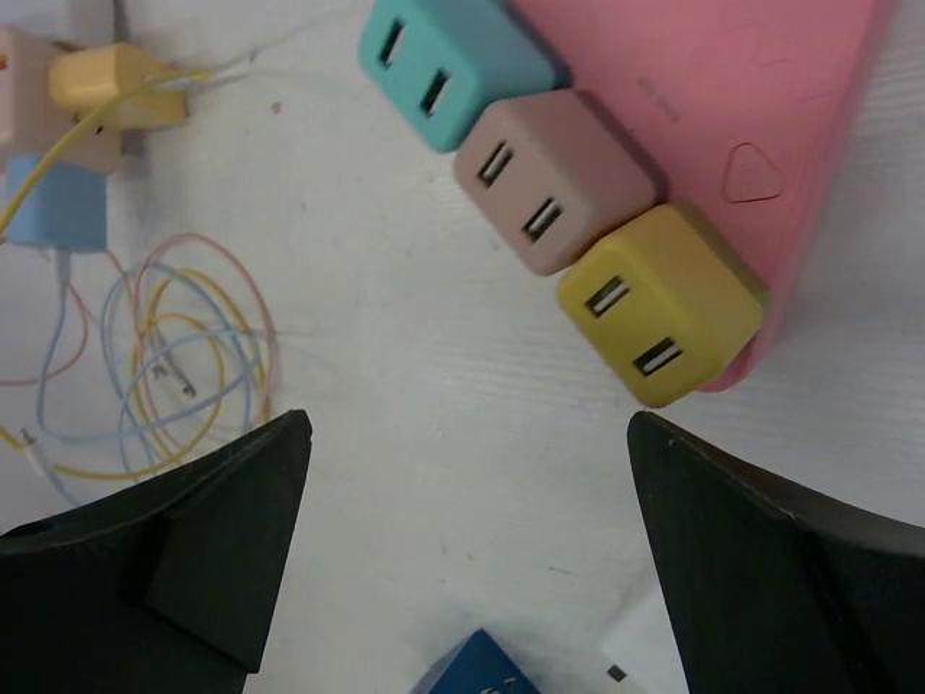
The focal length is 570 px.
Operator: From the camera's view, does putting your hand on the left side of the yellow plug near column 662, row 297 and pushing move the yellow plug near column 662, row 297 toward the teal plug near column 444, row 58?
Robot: no
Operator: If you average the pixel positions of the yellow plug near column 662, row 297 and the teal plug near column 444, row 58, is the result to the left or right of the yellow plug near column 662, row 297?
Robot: left
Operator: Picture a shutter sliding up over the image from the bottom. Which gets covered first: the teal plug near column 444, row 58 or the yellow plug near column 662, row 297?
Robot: the yellow plug
